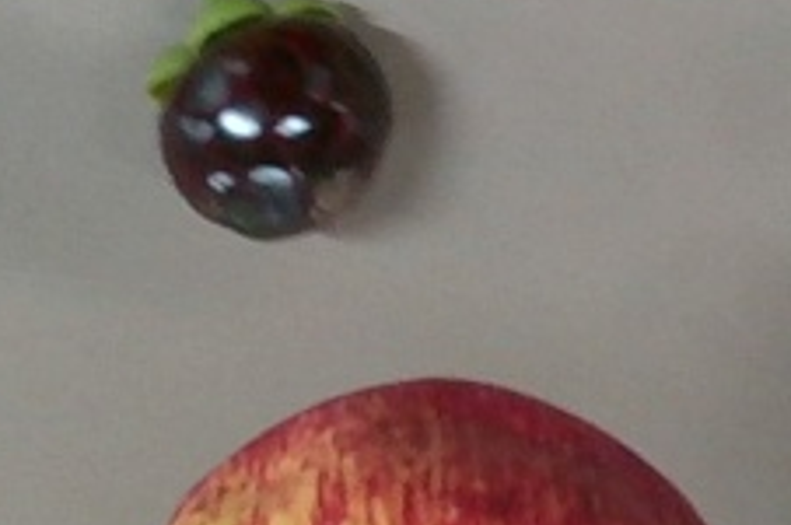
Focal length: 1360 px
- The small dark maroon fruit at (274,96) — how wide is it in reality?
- 6.2 cm
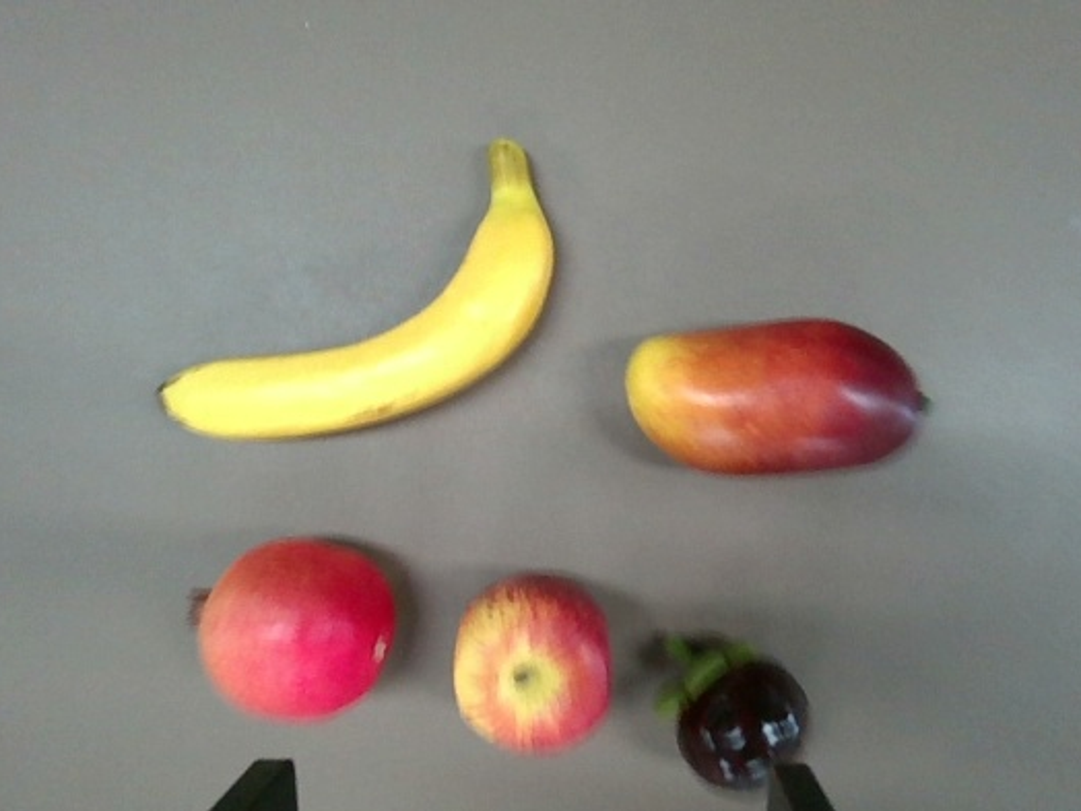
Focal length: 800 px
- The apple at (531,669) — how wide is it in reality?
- 6.3 cm
